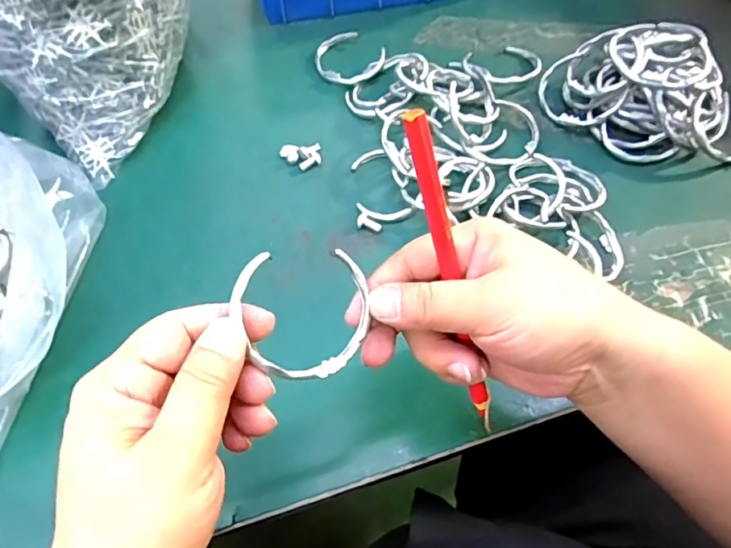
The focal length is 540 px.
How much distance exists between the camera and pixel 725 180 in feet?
1.374

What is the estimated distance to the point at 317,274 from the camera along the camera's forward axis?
1.250ft

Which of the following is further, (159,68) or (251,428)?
(159,68)

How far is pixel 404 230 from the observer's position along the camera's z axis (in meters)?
0.396

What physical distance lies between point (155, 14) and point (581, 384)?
38.3cm

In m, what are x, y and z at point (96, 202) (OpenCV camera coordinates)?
(-0.202, -0.053, 0.391)

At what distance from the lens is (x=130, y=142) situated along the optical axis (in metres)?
0.430

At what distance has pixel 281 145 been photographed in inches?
17.29

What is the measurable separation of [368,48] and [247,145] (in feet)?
0.488

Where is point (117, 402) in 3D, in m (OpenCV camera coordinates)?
(-0.087, 0.045, 0.184)

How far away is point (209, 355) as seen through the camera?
7.79 inches

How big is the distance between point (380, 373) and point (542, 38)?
1.136 ft

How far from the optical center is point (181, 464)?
0.577 ft

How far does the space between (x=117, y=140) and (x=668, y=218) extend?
42.2 cm

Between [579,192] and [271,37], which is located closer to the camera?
[579,192]

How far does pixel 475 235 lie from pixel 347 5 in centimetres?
36.5

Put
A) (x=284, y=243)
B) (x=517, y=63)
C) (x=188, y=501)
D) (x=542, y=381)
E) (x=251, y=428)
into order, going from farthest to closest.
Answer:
(x=517, y=63) > (x=284, y=243) > (x=542, y=381) > (x=251, y=428) > (x=188, y=501)

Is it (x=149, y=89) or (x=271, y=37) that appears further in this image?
(x=271, y=37)

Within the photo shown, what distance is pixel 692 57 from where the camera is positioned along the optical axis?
410 millimetres

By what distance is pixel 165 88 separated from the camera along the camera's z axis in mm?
439

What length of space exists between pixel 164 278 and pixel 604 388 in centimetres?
28.7

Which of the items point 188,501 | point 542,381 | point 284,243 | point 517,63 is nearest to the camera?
point 188,501

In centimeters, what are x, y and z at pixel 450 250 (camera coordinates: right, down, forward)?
(3.6, -1.0, 23.9)
